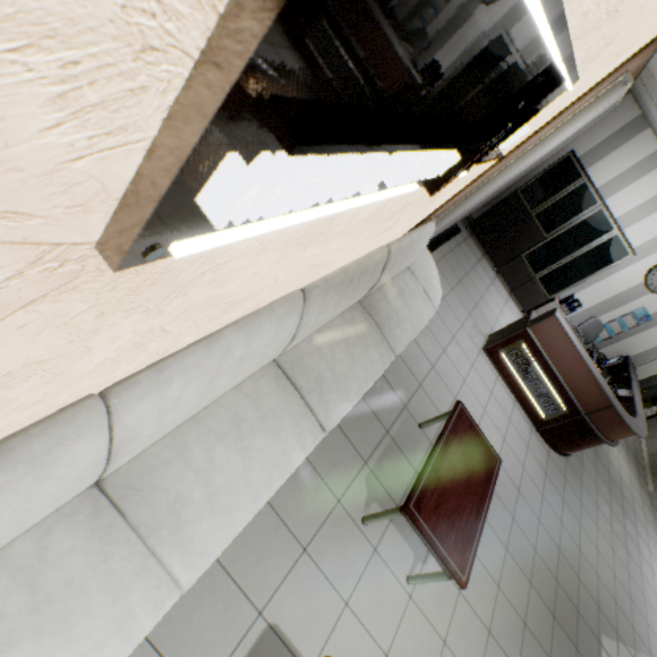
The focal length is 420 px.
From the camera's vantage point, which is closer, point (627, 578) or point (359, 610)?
point (359, 610)

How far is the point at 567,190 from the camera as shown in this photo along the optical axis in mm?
7625

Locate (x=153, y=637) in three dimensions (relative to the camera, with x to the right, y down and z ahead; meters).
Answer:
(-0.88, 1.56, 2.05)

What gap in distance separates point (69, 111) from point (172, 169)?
14 cm

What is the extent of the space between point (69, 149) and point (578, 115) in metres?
5.22

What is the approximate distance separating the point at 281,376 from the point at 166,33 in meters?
2.23

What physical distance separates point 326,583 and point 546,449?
507cm

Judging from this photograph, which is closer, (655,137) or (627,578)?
(627,578)

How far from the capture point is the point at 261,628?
7.84 feet

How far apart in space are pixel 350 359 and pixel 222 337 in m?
1.42

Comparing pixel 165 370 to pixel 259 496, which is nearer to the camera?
pixel 165 370

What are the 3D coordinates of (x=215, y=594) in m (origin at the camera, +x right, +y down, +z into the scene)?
(-0.64, 1.52, 2.33)

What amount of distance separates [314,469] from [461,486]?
1303 mm

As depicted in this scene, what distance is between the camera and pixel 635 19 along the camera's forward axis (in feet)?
6.78

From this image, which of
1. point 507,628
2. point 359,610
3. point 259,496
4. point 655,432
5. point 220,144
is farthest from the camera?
point 655,432

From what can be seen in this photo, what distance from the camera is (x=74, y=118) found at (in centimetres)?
50

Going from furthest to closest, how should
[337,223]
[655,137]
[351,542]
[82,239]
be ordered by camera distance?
[655,137] → [351,542] → [337,223] → [82,239]

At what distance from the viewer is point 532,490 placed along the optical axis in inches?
215

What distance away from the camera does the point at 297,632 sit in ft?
8.23

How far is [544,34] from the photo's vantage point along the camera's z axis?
106cm

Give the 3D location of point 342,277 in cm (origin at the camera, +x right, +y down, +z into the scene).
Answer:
(10, -31, 271)

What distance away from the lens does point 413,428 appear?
433cm

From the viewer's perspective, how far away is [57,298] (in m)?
0.85
